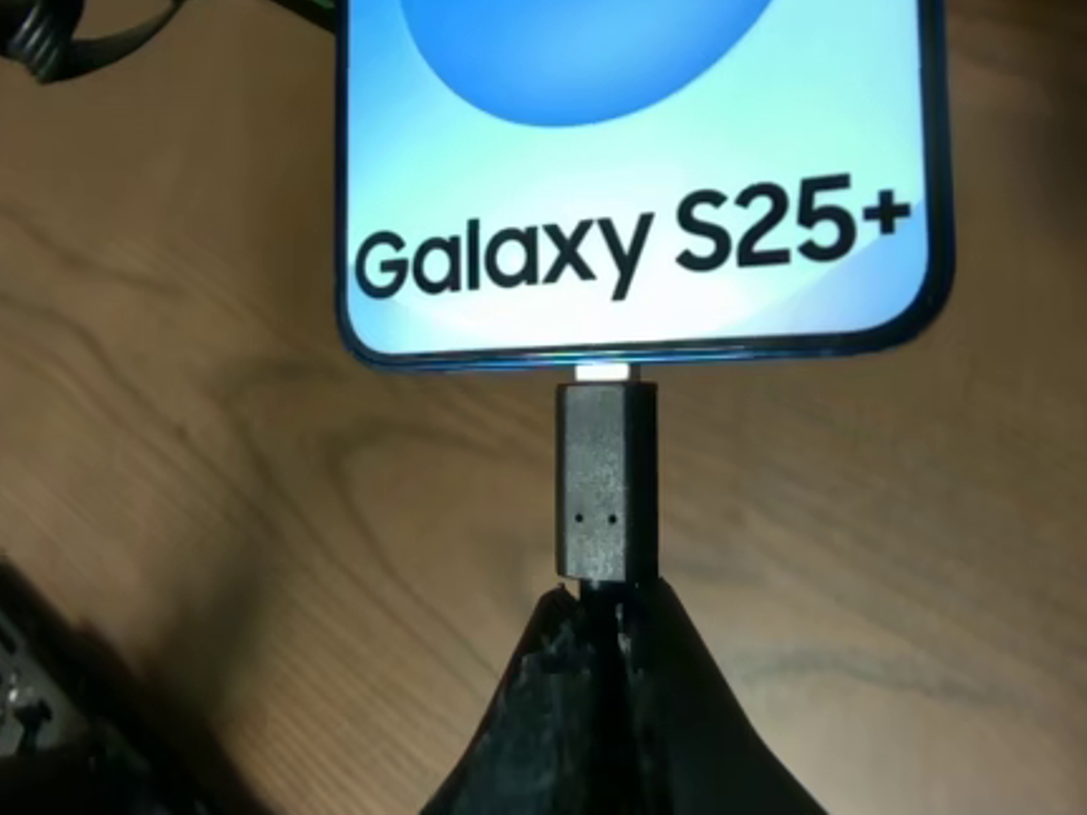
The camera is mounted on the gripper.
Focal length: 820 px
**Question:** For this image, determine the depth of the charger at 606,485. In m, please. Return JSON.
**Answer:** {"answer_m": 0.088}

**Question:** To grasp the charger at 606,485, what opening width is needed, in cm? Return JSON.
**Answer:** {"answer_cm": 1.1}

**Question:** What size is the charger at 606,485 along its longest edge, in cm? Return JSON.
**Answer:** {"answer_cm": 2.2}

